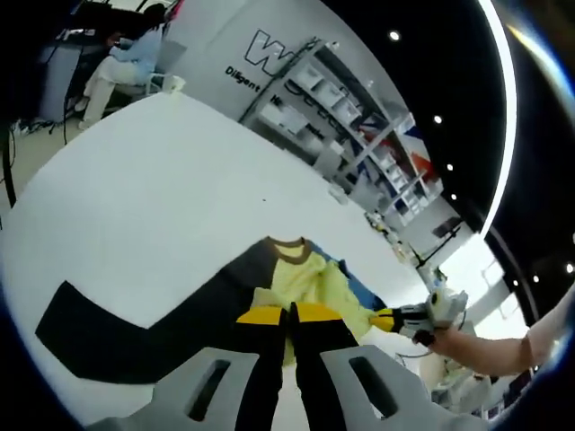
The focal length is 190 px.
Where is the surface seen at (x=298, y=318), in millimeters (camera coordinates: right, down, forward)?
(4, 52, 86)

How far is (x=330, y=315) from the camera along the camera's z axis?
3.42 inches

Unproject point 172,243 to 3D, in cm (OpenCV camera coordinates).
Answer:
(-16.3, 4.0, 22.5)

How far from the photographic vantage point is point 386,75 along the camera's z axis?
221.8 centimetres

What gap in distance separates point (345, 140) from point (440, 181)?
3.537 m

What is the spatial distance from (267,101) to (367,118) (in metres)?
1.849

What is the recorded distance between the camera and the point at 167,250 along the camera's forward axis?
0.695 ft

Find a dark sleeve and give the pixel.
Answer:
[117, 337]

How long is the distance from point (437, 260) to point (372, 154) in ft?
13.894

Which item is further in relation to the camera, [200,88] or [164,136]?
[200,88]

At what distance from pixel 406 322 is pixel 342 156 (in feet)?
8.929

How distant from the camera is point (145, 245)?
19.1cm

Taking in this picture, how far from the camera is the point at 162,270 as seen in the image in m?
0.188

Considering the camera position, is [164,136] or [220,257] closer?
[220,257]

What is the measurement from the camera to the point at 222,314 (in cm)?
20.3

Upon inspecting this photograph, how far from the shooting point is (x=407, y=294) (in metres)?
0.817

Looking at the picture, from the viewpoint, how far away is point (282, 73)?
6.262 ft

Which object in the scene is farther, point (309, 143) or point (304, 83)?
point (309, 143)
